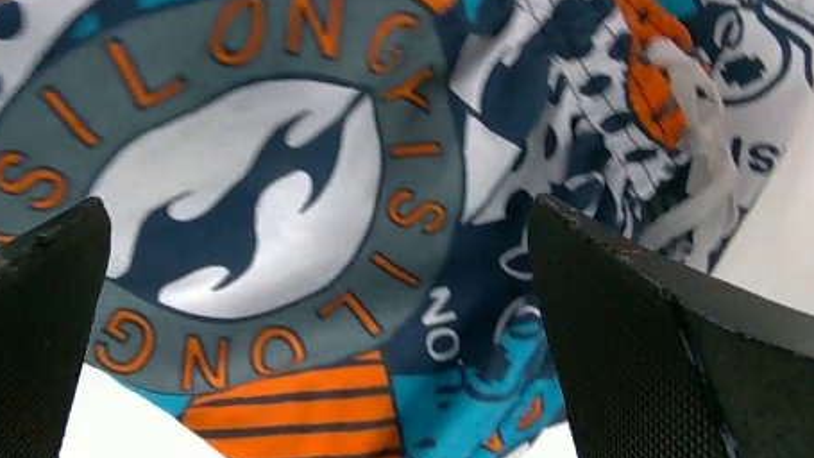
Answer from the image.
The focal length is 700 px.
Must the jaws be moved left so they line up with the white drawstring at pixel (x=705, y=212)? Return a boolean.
false
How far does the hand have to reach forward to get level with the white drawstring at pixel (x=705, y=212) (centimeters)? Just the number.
5.2
